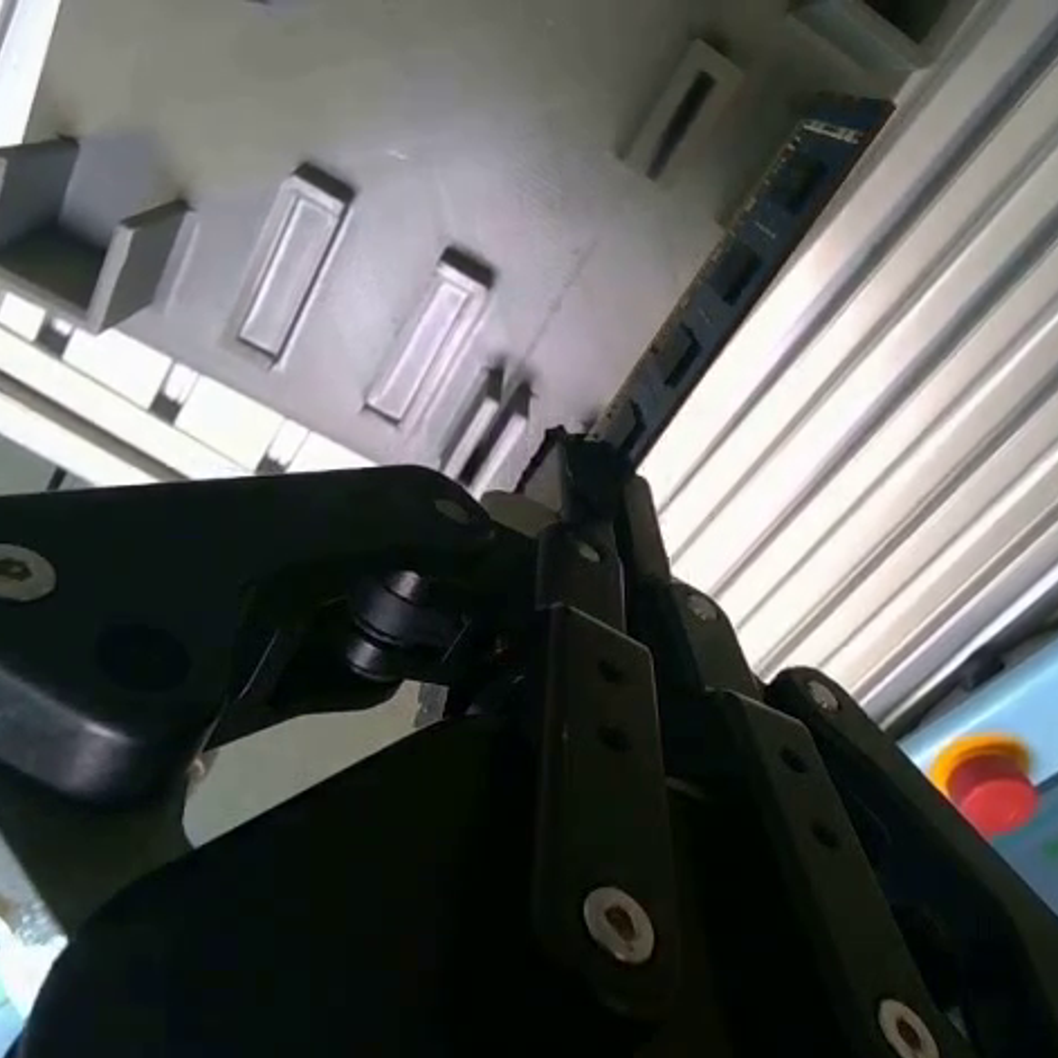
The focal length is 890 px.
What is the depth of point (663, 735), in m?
0.106
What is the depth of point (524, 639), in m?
0.102
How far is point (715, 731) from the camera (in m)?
0.095
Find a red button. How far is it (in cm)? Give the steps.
Position in the image: (993, 791)
Endpoints: (973, 758), (1012, 829)
Size in the image = √((1012 − 973)² + (829 − 758)²) = 81 px
Real size ≈ 3.0 cm
Depth = focal length × real size ÷ size in the image = 890 × 3.0 ÷ 81 = 33.0 cm
